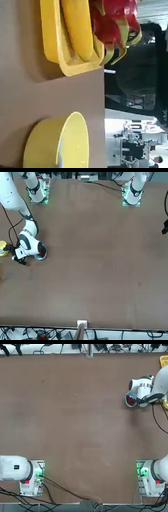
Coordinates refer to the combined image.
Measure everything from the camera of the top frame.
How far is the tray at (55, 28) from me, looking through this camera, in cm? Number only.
25.2
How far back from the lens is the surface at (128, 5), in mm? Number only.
370
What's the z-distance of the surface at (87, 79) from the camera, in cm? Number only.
48.0
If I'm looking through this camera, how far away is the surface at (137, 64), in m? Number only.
1.243
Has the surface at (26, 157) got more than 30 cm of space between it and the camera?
no
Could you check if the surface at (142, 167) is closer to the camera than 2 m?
no
